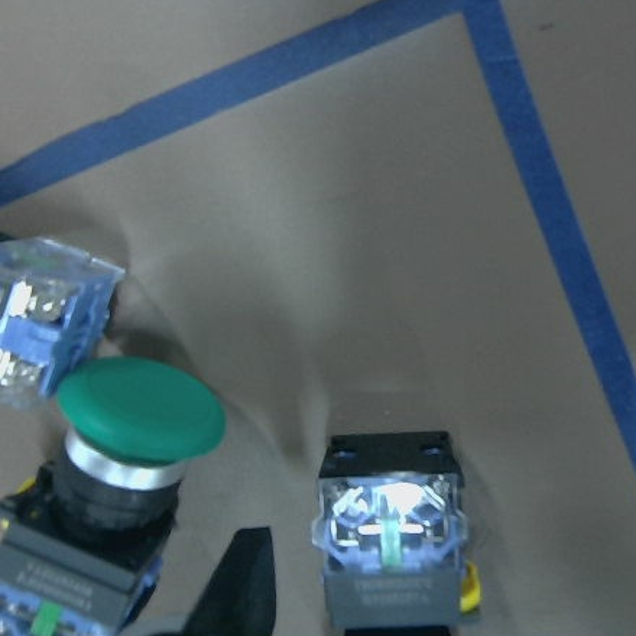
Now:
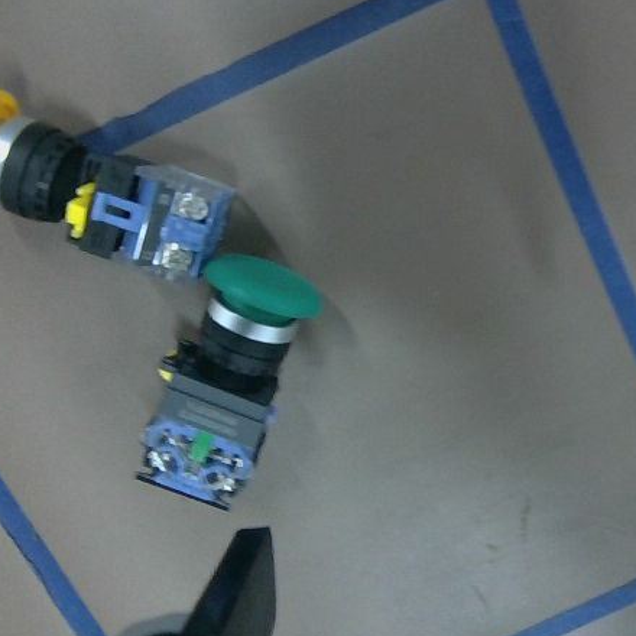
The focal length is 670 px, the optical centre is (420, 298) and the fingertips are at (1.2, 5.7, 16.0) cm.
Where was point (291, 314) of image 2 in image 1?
[168, 454]
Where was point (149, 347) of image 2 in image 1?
[10, 466]
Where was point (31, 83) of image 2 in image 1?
out of view
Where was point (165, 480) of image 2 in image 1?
out of view
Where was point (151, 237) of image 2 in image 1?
out of view
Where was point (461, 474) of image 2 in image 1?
out of view
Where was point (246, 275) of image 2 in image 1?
[111, 401]
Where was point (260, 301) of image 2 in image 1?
[126, 438]
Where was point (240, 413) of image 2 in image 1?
[99, 580]
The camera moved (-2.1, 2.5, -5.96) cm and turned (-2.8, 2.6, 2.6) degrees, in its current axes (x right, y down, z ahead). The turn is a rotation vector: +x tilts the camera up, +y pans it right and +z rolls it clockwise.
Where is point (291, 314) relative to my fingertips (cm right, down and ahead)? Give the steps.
Same point in image 1: (168, 454)
Lens distortion: small
With the camera's turn undone = (168, 454) rotated by (2.8, -2.6, -2.6) degrees = (142, 434)
Parallax in x = 142 - 291 = -149 px
Pixels from centre = 142 - 420 = -278 px
Depth = (focal length · move right - pixels from centre · move ahead) / parallax = (670 · (-2.1) - (-278) · (-5.96)) / (-149) = (-1407 - 1656.88) / (-149) = -3063.88 / (-149) = 20.6 cm
Right of the camera = (x - centre x) · depth / focal length = (291 - 420) · 20.6 / 670 = -4.0 cm
Down from the camera = (y - centre y) · depth / focal length = (314 - 298) · 20.6 / 670 = 0.5 cm
From the fingertips = (right, down, depth) - fingertips = (-4.0, 0.5, 20.6) - (1.2, 5.7, 16.0) = (-5.2, -5.2, 4.6) cm
Between the fingers? no
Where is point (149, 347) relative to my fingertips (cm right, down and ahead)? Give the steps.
Same point in image 1: (10, 466)
Lens distortion: small
With the camera's turn undone = (10, 466) rotated by (2.8, -2.6, -2.6) degrees = (-20, 455)
Parallax in x = -20 - 149 = -169 px
Pixels from centre = -20 - 420 = -440 px
Depth = (focal length · move right - pixels from centre · move ahead) / parallax = (670 · (-2.1) - (-440) · (-5.96)) / (-169) = (-1407 - 2622.4) / (-169) = -4029.4 / (-169) = 23.8 cm
Right of the camera = (x - centre x) · depth / focal length = (149 - 420) · 23.8 / 670 = -9.6 cm
Down from the camera = (y - centre y) · depth / focal length = (347 - 298) · 23.8 / 670 = 1.7 cm
From the fingertips = (right, down, depth) - fingertips = (-9.6, 1.7, 23.8) - (1.2, 5.7, 16.0) = (-10.8, -4.0, 7.8) cm
Between the fingers? no
